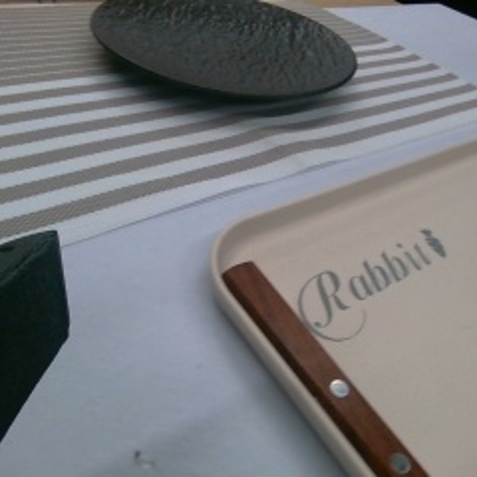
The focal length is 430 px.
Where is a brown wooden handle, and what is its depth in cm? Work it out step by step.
Location: (299, 358)
Edges: (308, 389), (336, 366)
Span in the image = √((336 − 308)² + (389 − 366)²) = 36 px
Real span ≈ 1.3 cm
Distance from the camera = focal length × real span / span in the image = 430 × 1.3 / 36 = 15.5 cm
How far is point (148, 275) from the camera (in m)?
0.183
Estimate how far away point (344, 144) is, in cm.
29.0
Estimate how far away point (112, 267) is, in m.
0.183
